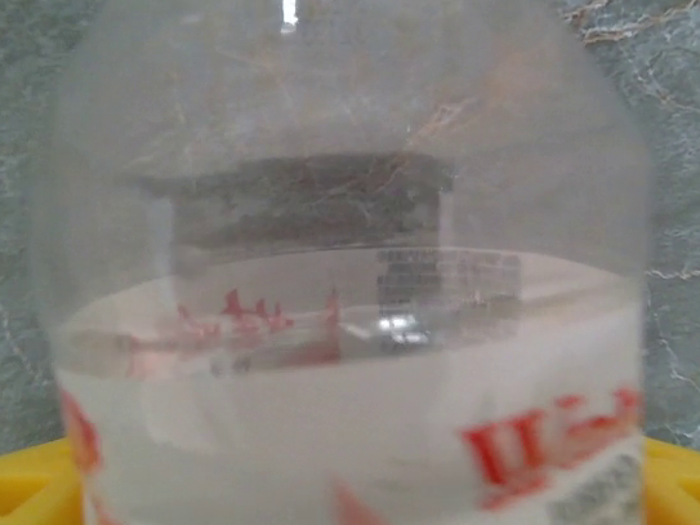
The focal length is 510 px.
Q: Based on this photo, what's the distance between the spot at (561, 155) and the red-and-white label at (307, 445)?
[a] 3.0 in
[b] 4.5 in
[c] 9.7 in
[d] 6.6 in
A: a
Q: Is the distance from the camera to the spot at (419, 96) greater than the distance to the red-and-white label at (307, 445)?
[a] Yes
[b] No
A: a
Q: Work out how far the spot at (533, 70) is from the camera's viewpoint.
[a] 7.7 in
[b] 3.8 in
A: b
Q: Tell me the distance from the camera to the spot at (561, 155).
[a] 8.1 in
[b] 17.0 in
[c] 3.9 in
[d] 1.9 in
A: c
